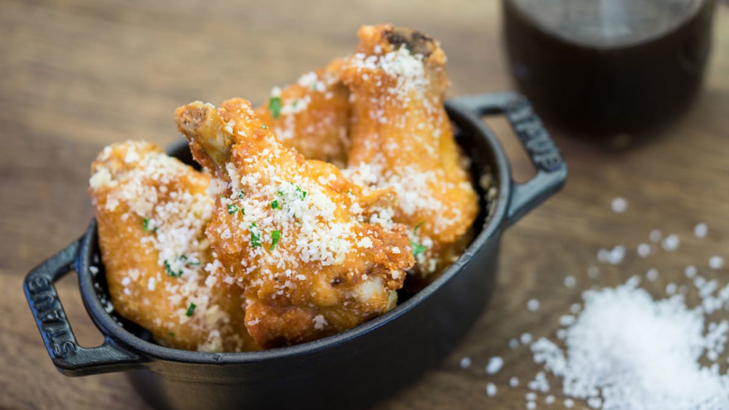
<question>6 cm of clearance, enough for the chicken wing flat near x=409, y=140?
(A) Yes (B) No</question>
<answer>A</answer>
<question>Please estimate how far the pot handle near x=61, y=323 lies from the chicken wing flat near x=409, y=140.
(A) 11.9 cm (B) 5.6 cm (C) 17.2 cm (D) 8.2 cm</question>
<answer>A</answer>
